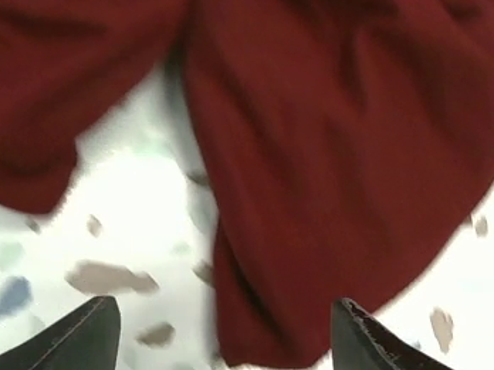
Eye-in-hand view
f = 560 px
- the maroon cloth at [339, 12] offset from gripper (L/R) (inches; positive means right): +1.6
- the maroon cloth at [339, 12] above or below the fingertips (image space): above
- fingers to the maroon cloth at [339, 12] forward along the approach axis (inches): 4.4
